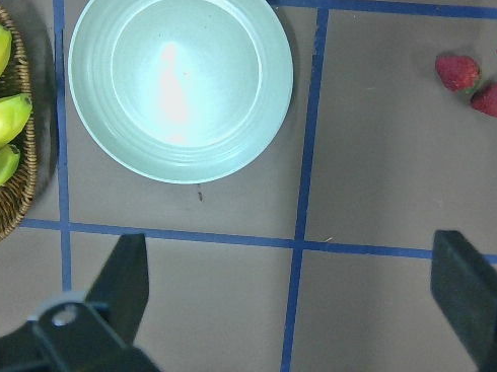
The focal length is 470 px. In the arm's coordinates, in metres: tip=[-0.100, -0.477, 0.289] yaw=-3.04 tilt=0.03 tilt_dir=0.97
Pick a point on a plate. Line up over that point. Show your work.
Plate: pixel (182, 77)
Spot straight below the gripper: (280, 101)
Error right in the image ≈ -0.089 m
Error up in the image ≈ 0.021 m
Image right, in the arm's axes = (cos(yaw), sin(yaw)) = (cos(-3.04), sin(-3.04)) = (-0.995, -0.101)
Image up, in the arm's axes = (-sin(yaw), cos(yaw)) = (0.101, -0.995)
Move = error right · image right + error up · image up = -0.089 · (-0.995, -0.101) + 0.021 · (0.101, -0.995) = (0.091, -0.012) m
New position = tip + move = (-0.100, -0.477) + (0.091, -0.012) = (-0.009, -0.489) m
Length of the move = √(0.091² + (-0.012)²) = 0.092 m
Lined up to begin with (within 0.02 m)? 0.092 ≥ 0.02, so no
